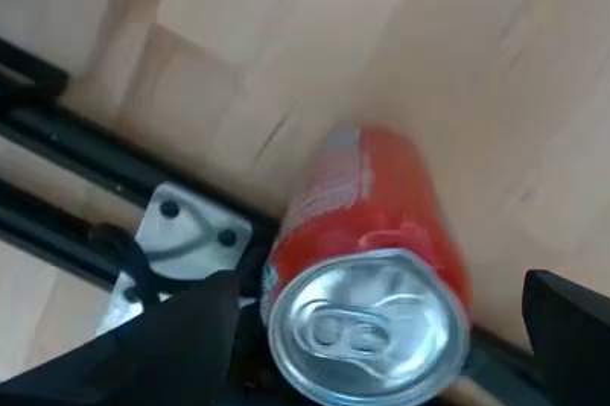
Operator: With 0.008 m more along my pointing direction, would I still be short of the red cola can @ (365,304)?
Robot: Yes
